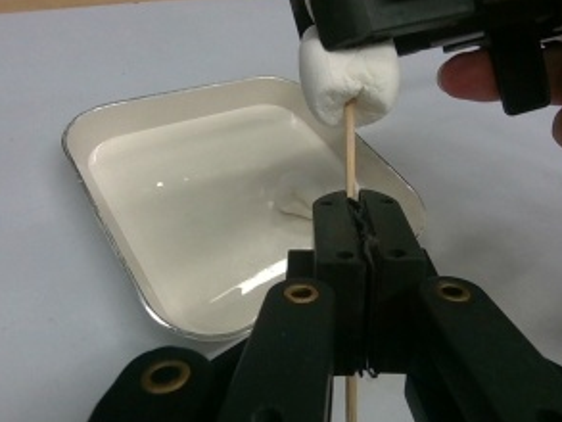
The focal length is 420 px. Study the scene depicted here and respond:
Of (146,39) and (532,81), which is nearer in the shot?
(532,81)

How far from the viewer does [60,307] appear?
0.566 ft

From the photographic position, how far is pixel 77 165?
20.3 cm

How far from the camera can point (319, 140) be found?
267 mm

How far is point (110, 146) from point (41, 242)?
6.5cm

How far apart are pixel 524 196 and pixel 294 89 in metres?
0.173

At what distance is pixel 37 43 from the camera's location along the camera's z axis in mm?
287

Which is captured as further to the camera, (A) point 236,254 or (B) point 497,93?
(A) point 236,254

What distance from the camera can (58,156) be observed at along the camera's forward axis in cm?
22.5

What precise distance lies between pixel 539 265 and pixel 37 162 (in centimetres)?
28.3

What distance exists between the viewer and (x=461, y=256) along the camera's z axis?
227mm

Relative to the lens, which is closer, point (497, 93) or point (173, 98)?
point (497, 93)

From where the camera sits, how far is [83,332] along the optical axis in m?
0.167

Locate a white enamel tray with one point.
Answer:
(179,236)

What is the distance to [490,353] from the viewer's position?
0.055m

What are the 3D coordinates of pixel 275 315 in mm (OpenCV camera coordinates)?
(-1, 17, 67)

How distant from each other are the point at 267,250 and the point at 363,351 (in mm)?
126

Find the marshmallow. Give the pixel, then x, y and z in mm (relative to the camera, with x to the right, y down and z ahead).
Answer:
(348, 77), at (14, -28, 88)

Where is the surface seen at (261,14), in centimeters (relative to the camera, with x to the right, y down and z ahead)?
(-1.7, -17.7, 37.6)

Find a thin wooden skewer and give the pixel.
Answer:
[350, 156]
